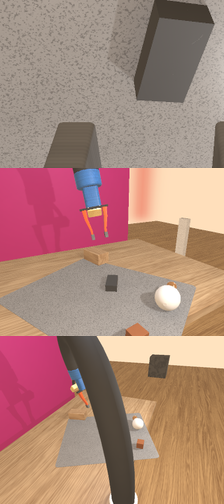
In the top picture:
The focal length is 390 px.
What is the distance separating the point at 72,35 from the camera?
0.239m

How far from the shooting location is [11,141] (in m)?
0.306

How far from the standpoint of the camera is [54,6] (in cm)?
22.4

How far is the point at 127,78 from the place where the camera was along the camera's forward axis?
0.874 feet

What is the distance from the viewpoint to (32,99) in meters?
0.275
